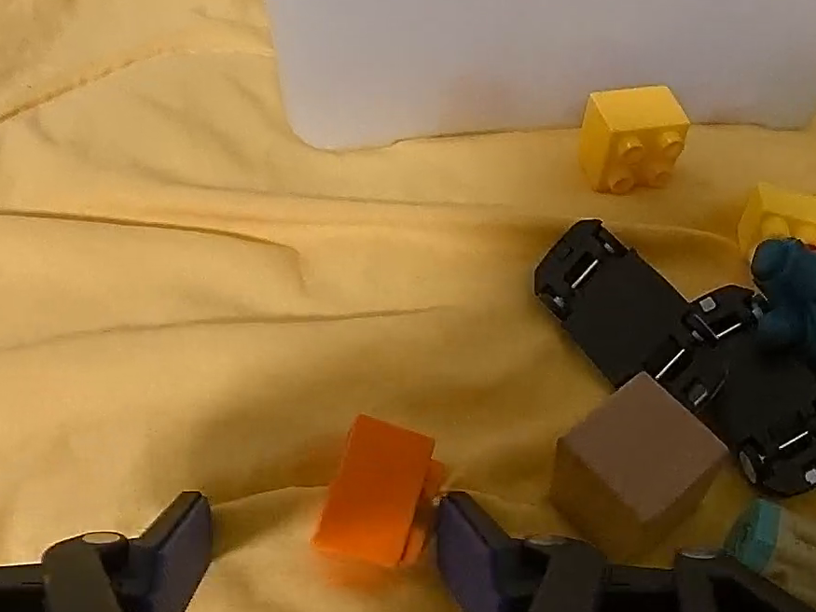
If the photo were rotated 180 degrees, would the brown block at x=636, y=466 be to the left or right of the small orange brick at x=374, y=493?
left
Placing cropped thumbnails of the brown block at x=636, y=466 and the small orange brick at x=374, y=493 side by side in their original left-to-right order, which would be at the right end, the brown block at x=636, y=466 or the small orange brick at x=374, y=493?
the brown block
If the lone yellow brick at x=636, y=135 gets picked up only if it is not closer to the camera than the brown block at x=636, y=466, does the lone yellow brick at x=636, y=135 get picked up?
yes
